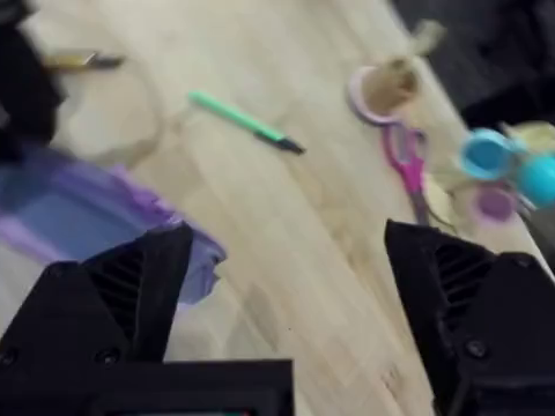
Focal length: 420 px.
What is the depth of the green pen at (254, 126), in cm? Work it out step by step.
True span: about 14.6 cm
Edge pixels: (189, 93), (303, 152)
Apparent span = sqrt((303 - 189)^2 + (152 - 93)^2) = 128 px
Depth = focal length * true span / apparent span = 420 * 14.6 / 128 = 47.9 cm
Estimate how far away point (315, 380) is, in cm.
46.3
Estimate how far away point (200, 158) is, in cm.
45.4
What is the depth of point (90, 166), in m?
0.320
